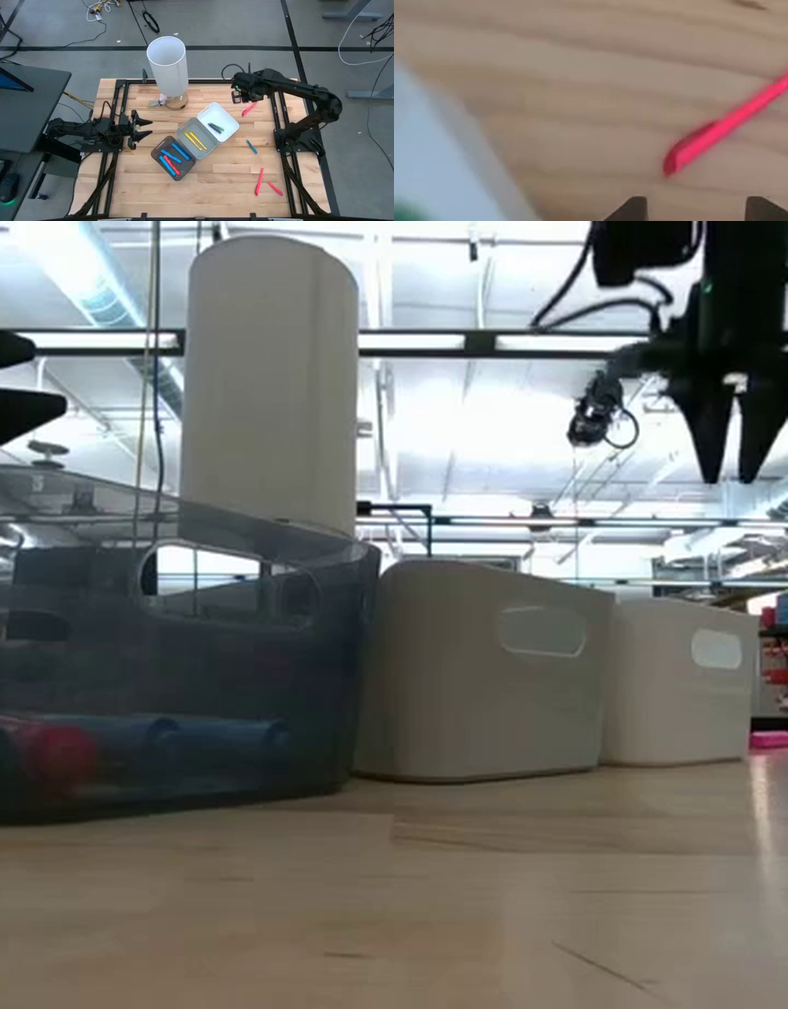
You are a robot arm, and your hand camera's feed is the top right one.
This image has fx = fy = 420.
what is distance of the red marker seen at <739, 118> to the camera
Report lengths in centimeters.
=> 29.5cm.
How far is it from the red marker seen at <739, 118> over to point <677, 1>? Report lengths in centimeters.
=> 9.8cm.
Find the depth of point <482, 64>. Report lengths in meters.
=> 0.321m.
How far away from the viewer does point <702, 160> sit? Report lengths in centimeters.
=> 30.1cm.
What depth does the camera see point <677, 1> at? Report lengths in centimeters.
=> 31.1cm.
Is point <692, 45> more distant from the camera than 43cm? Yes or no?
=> No.
